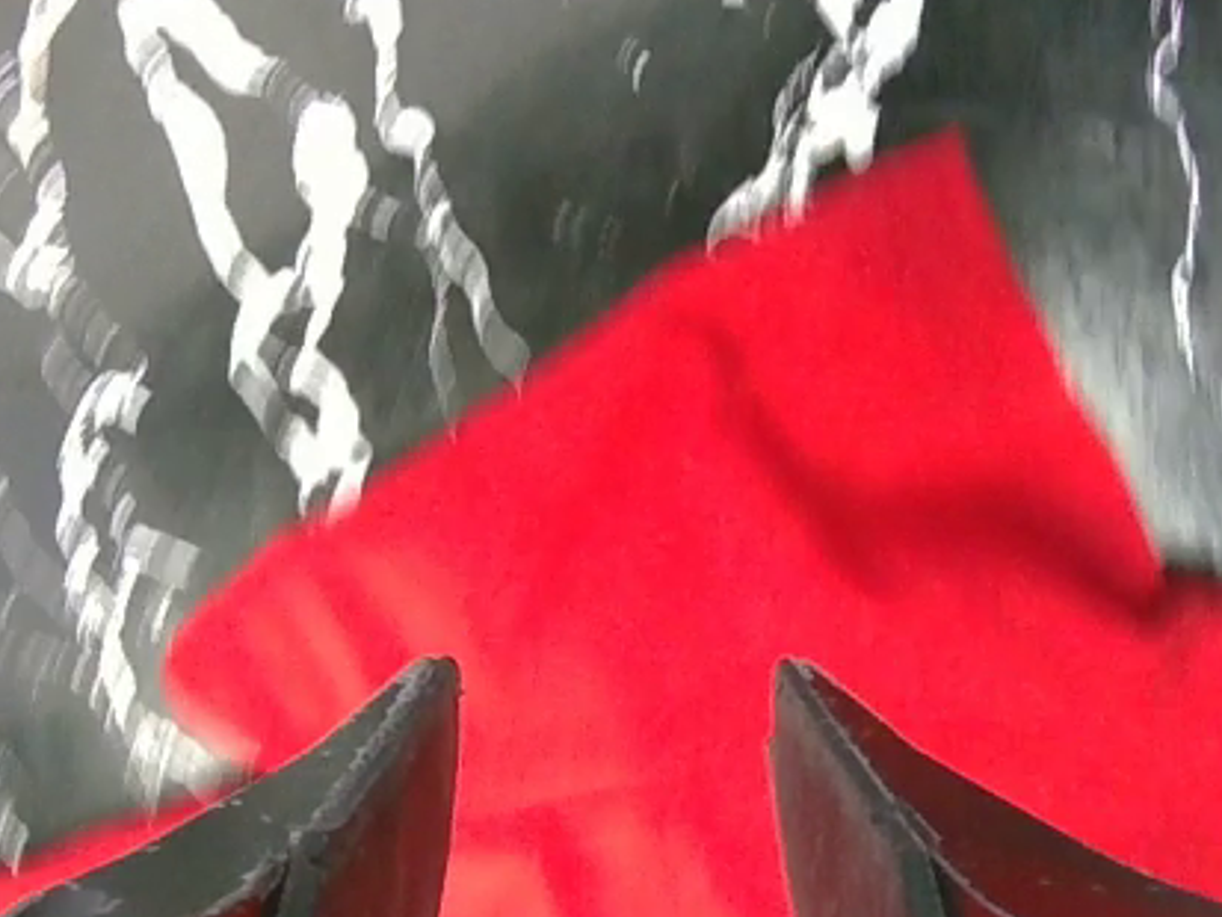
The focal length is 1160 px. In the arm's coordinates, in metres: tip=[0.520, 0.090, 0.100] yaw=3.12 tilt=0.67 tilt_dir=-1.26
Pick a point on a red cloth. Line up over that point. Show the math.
Red cloth: at (818, 451)
Spot straight below the gripper: (721, 533)
Gap right in the picture ≈ 0.018 m
Gap up in the picture ≈ 0.017 m
Picture right, in the arm's axes = (cos(yaw), sin(yaw)) = (cos(3.12), sin(3.12)) = (-1.000, 0.022)
Picture up, in the arm's axes = (-sin(yaw), cos(yaw)) = (-0.022, -1.000)
Move = gap right · picture right + gap up · picture up = 0.018 · (-1.000, 0.022) + 0.017 · (-0.022, -1.000) = (-0.018, -0.017) m
Goal = tip + move = (0.520, 0.090) + (-0.018, -0.017) = (0.502, 0.073) m
Length of the move = √((-0.018)² + (-0.017)²) = 0.025 m
Lined up to begin with (within 0.02 m)? 0.025 ≥ 0.02, so no
